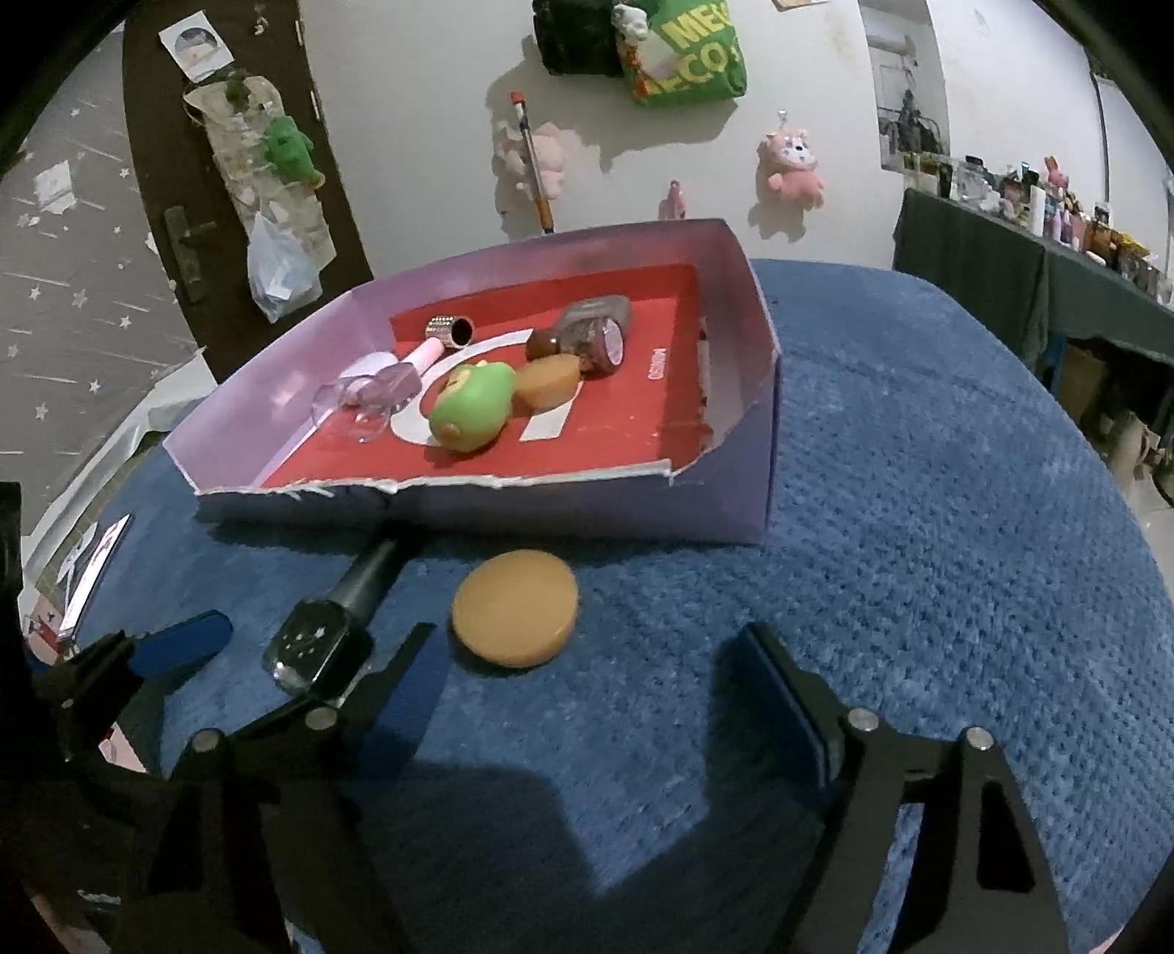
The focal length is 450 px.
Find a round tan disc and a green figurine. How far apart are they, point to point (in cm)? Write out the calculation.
Round tan disc: pixel (515, 607), depth ≈ 12.3 cm
Green figurine: pixel (470, 412), depth ≈ 19.0 cm
Gap across the image ≈ 7.7 cm
Depth gap = 19.0 - 12.3 = 6.7 cm
Total distance = sqrt(gap across the image^2 + depth gap^2) = sqrt(7.7^2 + 6.7^2) = 10.2 cm
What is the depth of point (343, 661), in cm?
12.3
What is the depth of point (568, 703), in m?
0.117
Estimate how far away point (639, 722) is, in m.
0.109
